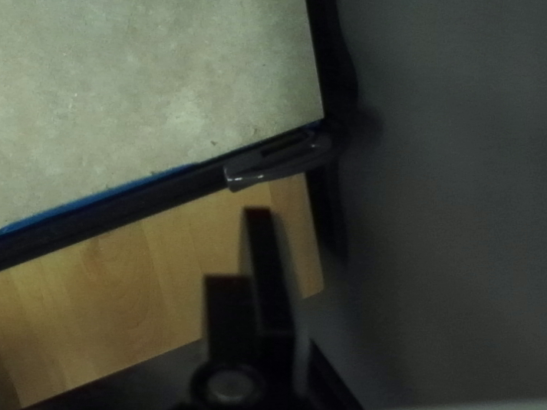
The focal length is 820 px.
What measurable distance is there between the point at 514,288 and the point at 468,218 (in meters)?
0.05

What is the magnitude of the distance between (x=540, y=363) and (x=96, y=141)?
327 mm

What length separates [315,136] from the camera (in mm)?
635

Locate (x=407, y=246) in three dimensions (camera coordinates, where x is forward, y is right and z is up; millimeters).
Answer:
(631, 98, -31)

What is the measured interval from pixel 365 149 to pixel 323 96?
52 mm

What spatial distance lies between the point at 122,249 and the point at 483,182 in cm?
26.9

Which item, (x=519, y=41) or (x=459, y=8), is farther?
(x=459, y=8)

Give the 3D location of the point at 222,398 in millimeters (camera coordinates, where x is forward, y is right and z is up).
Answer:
(105, -7, -25)

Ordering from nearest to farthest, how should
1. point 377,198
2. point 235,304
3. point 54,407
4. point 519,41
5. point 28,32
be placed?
point 235,304 < point 519,41 < point 28,32 < point 377,198 < point 54,407

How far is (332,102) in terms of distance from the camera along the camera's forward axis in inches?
25.51

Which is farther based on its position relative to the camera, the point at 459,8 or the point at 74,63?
the point at 74,63

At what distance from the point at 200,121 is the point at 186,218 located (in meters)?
0.08

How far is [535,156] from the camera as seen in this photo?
47.0 centimetres

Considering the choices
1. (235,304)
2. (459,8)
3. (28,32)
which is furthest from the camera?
(28,32)

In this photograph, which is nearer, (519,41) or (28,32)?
(519,41)

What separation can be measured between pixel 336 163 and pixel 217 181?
0.12m

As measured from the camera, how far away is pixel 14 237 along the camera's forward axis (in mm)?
580

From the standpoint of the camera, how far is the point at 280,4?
59.7 cm

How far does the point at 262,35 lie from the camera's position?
602mm

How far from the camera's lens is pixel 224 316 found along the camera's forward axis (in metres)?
0.13

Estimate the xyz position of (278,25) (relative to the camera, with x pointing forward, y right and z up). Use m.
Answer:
(0.603, 0.003, 0.130)

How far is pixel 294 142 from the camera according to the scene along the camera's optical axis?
0.63 metres

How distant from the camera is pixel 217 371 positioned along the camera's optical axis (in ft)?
0.36
